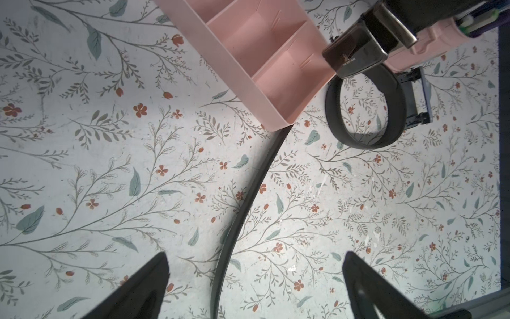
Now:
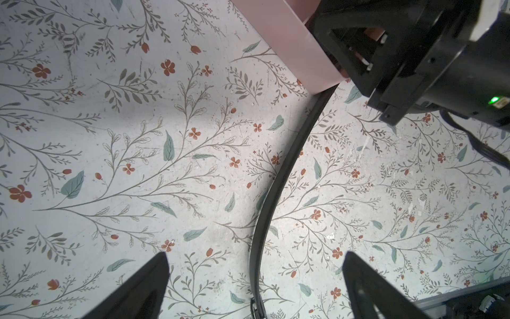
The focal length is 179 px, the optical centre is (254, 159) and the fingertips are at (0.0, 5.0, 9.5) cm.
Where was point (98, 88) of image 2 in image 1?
[68, 126]
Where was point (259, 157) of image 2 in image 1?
[224, 192]
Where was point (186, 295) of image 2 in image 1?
out of view
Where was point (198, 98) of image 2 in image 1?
[167, 138]
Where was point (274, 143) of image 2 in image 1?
[239, 180]
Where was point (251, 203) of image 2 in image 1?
[215, 237]
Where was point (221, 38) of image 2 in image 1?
[192, 86]
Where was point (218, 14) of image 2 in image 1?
[190, 66]
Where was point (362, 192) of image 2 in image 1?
[321, 225]
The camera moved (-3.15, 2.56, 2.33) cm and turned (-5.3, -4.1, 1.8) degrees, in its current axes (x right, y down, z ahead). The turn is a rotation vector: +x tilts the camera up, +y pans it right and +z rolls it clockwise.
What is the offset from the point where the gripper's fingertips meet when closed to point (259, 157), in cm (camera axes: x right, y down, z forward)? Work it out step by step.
In image 1: (224, 192)
Lens distortion: small
With the camera's turn undone = (224, 192) rotated by (5.3, 4.1, -1.8) degrees = (238, 176)
Shift in x = 238 - 259 = -21 px
Pixels from centre = 238 - 254 = -16 px
Depth = (focal length × move right - pixels from centre × move ahead) / shift = (179 × (-3.15) - (-16) × 2.33) / (-21) = (-563.85 - (-37.28)) / (-21) = -526.57 / (-21) = 25.1 cm
Right of the camera = (x - centre x) × depth / focal length = (259 - 254) × 25.1 / 179 = 0.7 cm
Down from the camera = (y - centre y) × depth / focal length = (157 - 159) × 25.1 / 179 = -0.3 cm
Offset = (right, down, depth) - fingertips = (0.7, -0.3, 25.1) - (0.0, 5.0, 9.5) = (0.7, -5.3, 15.6) cm
Between the fingers? no
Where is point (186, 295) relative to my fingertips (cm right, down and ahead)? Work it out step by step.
In image 1: out of view, so can't triangulate
Estimated depth ≈ 24.2 cm
Right of the camera ≈ -9.2 cm
Down from the camera ≈ 17.2 cm
Offset = (right, down, depth) - fingertips = (-9.2, 17.2, 24.2) - (0.0, 5.0, 9.5) = (-9.2, 12.2, 14.7) cm
Between the fingers? no
